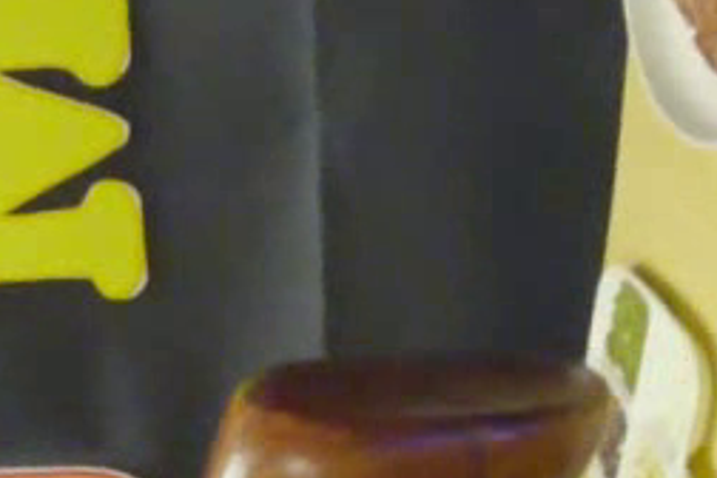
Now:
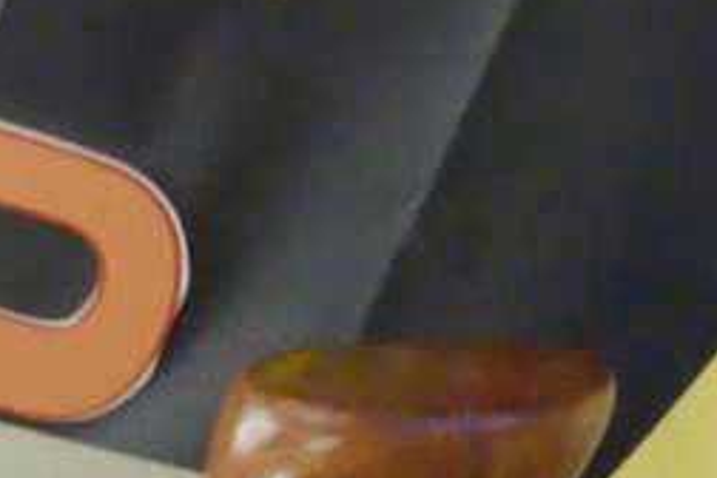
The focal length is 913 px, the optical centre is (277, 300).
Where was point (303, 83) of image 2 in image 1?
[194, 353]
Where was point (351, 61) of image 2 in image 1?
[222, 321]
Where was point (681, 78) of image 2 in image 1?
[464, 245]
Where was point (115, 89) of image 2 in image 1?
[58, 416]
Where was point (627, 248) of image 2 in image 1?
hidden
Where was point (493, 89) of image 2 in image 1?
[324, 316]
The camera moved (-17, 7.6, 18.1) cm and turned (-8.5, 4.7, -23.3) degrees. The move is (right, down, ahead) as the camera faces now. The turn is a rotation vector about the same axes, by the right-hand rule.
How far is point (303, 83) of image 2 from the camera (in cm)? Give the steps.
Match in image 1: (194, 353)
Lens distortion: too large to triangulate
Depth by eye ≈ 66.6 cm
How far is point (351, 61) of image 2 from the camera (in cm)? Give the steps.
Match in image 1: (222, 321)
Lens distortion: too large to triangulate
Depth by eye ≈ 65.7 cm
